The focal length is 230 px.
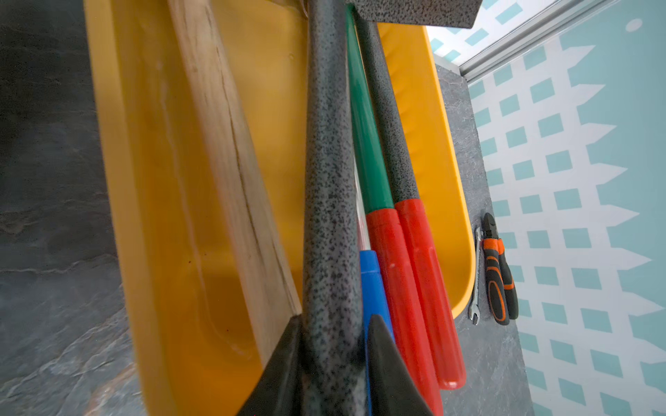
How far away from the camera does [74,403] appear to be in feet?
0.391

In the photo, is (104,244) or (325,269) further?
(104,244)

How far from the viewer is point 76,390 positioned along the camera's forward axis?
120mm

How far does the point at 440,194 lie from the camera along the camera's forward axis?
0.792 feet

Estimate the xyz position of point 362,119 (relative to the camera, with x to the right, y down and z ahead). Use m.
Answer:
(0.022, -0.063, 0.190)

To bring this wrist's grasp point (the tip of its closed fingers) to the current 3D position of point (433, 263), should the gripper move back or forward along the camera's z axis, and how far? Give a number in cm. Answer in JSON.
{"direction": "forward", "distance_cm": 6.5}

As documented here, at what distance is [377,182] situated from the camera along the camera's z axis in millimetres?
170

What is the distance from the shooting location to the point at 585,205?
0.372 meters

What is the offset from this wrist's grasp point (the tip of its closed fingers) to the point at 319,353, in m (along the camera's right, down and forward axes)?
(-0.005, -0.008, -0.025)

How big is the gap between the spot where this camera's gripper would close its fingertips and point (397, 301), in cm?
5.8

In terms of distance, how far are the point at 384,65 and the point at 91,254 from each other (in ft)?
0.844

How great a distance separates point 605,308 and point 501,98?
0.373 metres

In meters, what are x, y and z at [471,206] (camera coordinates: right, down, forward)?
(0.226, 0.006, 0.385)

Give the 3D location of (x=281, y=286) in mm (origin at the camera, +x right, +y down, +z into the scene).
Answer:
(-25, 36, 109)

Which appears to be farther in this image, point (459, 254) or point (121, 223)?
point (459, 254)

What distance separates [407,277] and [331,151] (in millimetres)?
90

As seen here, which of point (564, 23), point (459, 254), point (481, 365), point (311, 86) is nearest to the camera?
point (311, 86)

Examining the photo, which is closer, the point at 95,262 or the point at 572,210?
the point at 95,262

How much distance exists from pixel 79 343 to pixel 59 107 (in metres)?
0.123

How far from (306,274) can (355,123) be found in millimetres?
138

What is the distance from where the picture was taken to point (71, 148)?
133mm

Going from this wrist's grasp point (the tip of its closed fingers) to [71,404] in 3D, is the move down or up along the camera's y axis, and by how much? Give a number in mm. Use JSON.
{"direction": "down", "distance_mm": 46}

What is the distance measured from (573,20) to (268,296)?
0.573m

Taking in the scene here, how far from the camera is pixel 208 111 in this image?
125 mm

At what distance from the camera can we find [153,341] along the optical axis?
8.4 centimetres

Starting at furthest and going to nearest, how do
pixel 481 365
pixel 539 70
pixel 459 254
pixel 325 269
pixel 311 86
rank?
pixel 539 70
pixel 481 365
pixel 459 254
pixel 311 86
pixel 325 269

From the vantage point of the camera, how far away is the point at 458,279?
0.218 metres
